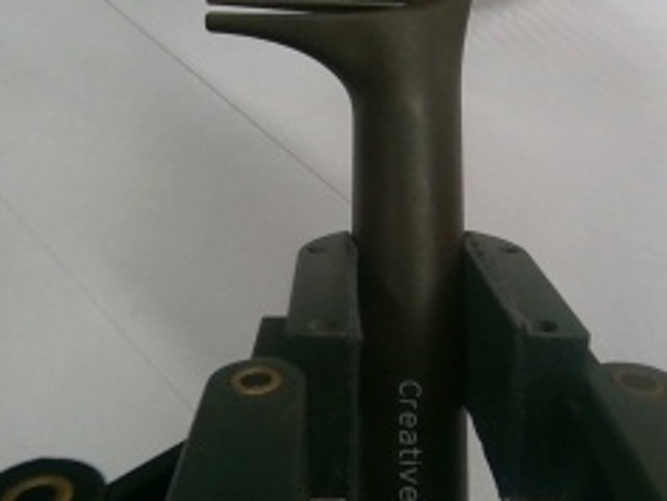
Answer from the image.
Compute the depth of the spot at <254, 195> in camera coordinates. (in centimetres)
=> It's roughly 23.5cm from the lens.
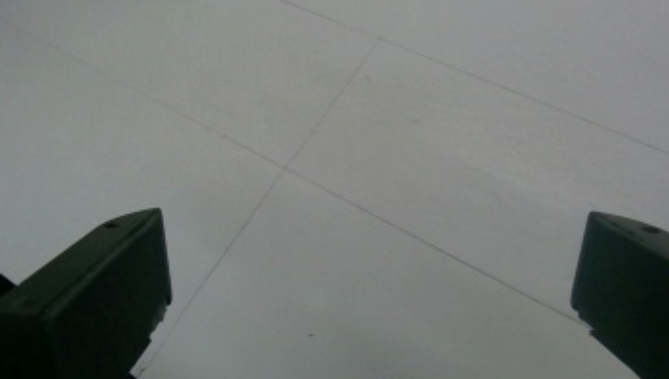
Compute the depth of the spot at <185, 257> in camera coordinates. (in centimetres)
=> It's roughly 18.8cm from the lens.
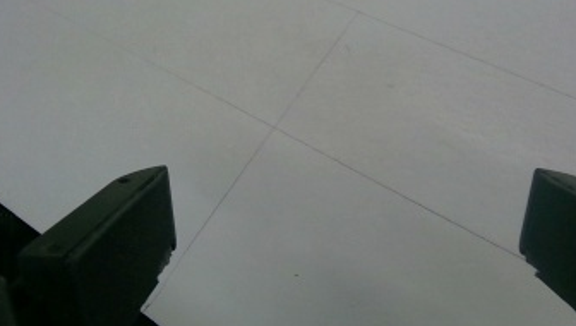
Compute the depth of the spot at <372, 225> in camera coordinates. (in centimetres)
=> It's roughly 17.6cm from the lens.
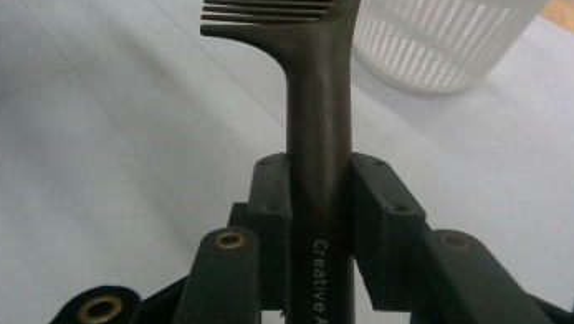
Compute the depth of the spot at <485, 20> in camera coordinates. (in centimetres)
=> It's roughly 22.6cm from the lens.
